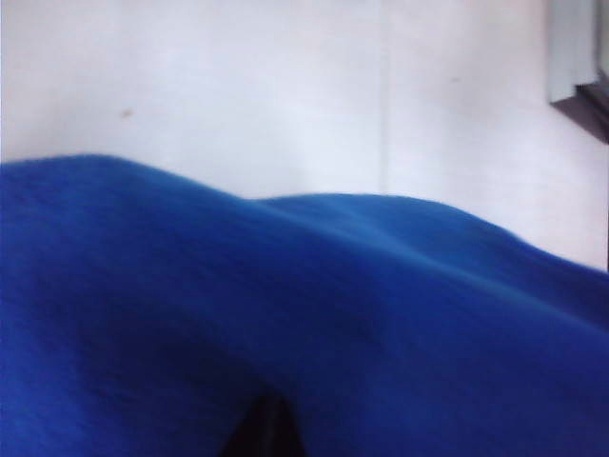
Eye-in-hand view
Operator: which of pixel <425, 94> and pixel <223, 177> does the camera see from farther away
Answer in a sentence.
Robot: Pixel <425, 94> is farther.
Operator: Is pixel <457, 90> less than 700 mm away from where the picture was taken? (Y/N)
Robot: Y.
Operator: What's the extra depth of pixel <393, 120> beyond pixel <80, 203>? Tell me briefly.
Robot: 152 mm more distance.
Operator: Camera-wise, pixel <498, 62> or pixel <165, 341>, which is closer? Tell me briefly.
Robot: Should be pixel <165, 341>.
